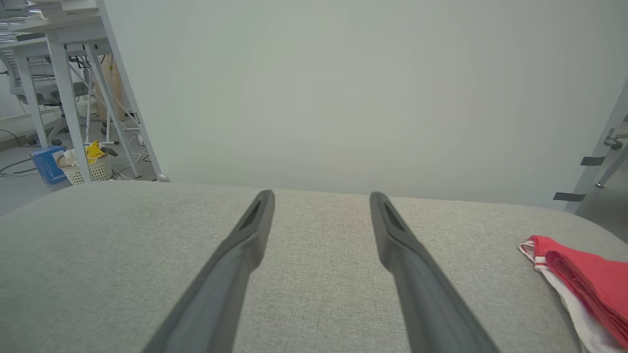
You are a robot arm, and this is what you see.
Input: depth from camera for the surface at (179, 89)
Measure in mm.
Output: approximately 670 mm
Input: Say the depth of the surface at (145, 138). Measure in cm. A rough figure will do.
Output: approximately 79 cm
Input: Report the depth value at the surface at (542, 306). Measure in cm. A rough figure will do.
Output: approximately 22 cm
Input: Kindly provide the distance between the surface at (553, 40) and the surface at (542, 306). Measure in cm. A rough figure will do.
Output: approximately 48 cm
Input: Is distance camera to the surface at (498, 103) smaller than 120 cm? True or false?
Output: true
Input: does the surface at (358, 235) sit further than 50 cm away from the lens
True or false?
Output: false
